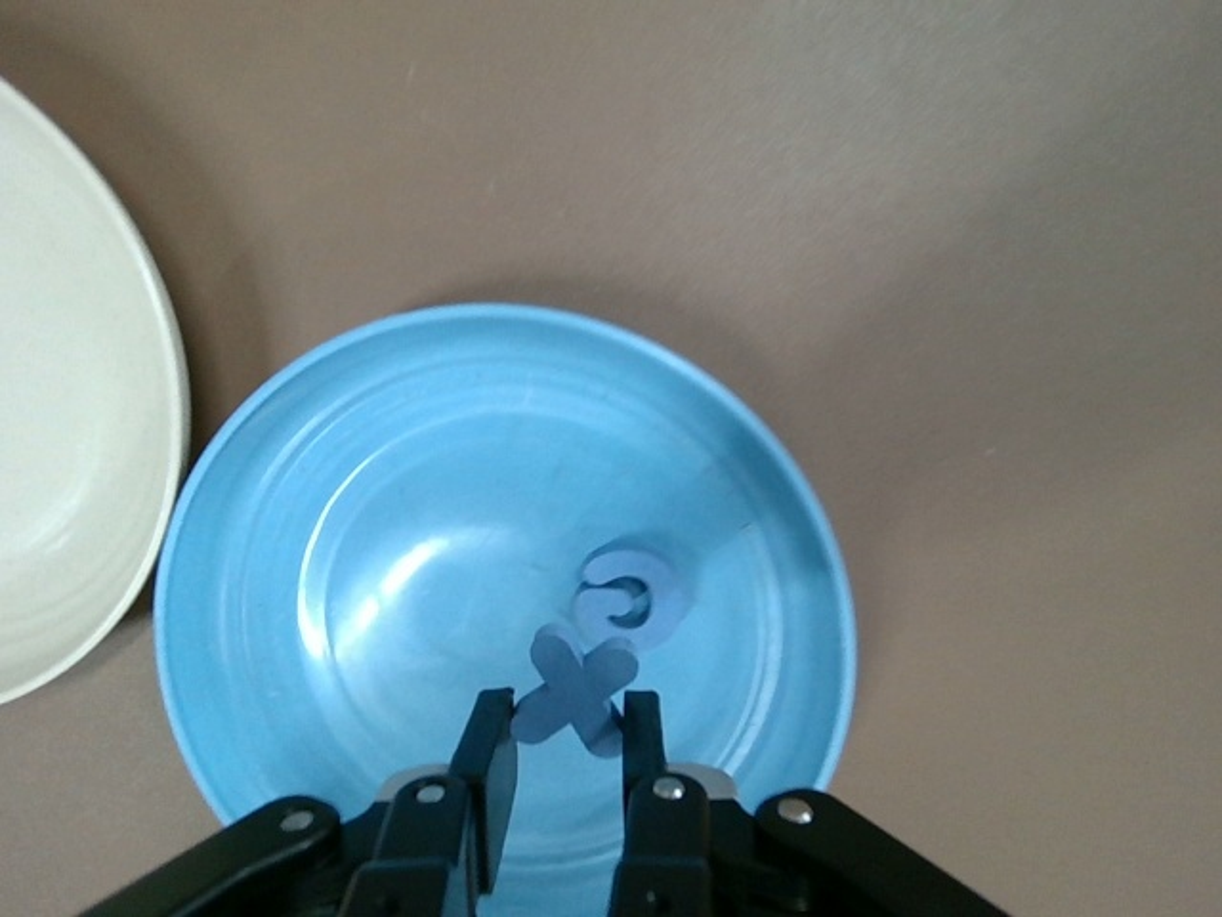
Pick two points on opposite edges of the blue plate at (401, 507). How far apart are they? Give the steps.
Physical size ≈ 18.8 cm
Edges: (160, 568), (837, 548)
Apparent size = √((837 − 160)² + (568 − 548)²) = 677 px
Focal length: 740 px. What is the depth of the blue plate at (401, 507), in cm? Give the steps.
Distance from the camera = focal length × physical size ÷ apparent size = 740 × 18.8 ÷ 677 = 20.5 cm
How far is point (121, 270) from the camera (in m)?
0.215
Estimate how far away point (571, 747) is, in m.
0.235
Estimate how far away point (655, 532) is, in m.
0.221
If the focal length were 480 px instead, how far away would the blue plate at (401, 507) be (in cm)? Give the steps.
Distance from the camera = focal length × physical size ÷ apparent size = 480 × 18.8 ÷ 677 = 13.3 cm
